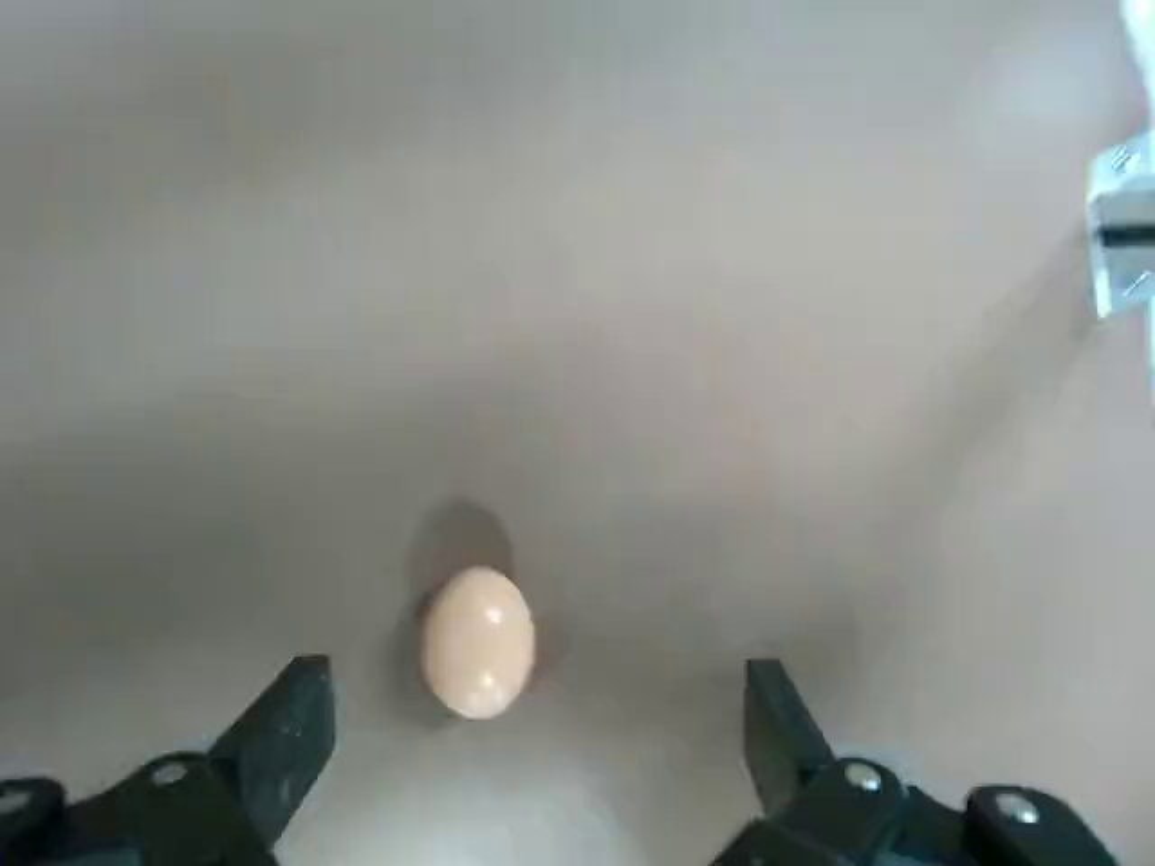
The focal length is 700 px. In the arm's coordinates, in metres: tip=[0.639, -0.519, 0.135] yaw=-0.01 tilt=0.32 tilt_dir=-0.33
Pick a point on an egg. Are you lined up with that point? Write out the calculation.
Egg: pixel (479, 650)
Spot straight below the gripper: (468, 505)
Gap right in the image ≈ -0.003 m
Gap up in the image ≈ -0.043 m
Image right, in the arm's axes = (cos(yaw), sin(yaw)) = (cos(-0.01), sin(-0.01)) = (1.000, -0.010)
Image up, in the arm's axes = (-sin(yaw), cos(yaw)) = (0.010, 1.000)
Move = gap right · image right + gap up · image up = -0.003 · (1.000, -0.010) + (-0.043) · (0.010, 1.000) = (-0.003, -0.043) m
Goal = tip + move = (0.639, -0.519) + (-0.003, -0.043) = (0.636, -0.562) m
Distance to move = √((-0.003)² + (-0.043)²) = 0.043 m
Lined up (within 0.02 m)? 0.043 ≥ 0.02, so no
